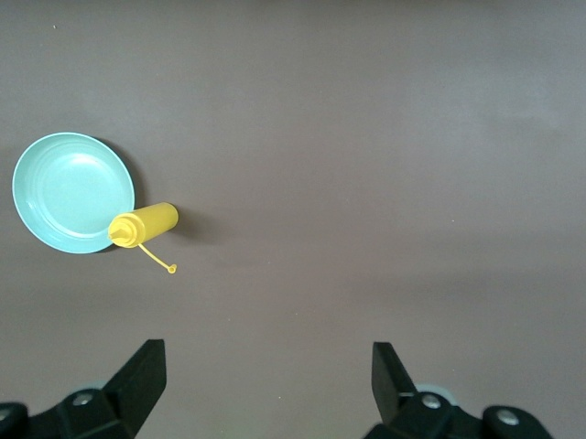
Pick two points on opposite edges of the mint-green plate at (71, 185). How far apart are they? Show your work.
Actual size ≈ 20.0 cm
Opposite edges: (40, 240), (102, 142)
Size in pixels = sqrt((102 - 40)^2 + (240 - 142)^2) = 116 px
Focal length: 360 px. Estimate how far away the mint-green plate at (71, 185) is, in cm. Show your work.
Depth = focal length * actual size / size in pixels = 360 * 20.0 / 116 = 62.1 cm
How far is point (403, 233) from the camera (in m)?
0.604
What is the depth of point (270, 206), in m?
0.598
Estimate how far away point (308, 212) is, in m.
0.599
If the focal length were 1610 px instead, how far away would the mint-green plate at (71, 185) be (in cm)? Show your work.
Depth = focal length * actual size / size in pixels = 1610 * 20.0 / 116 = 277.6 cm
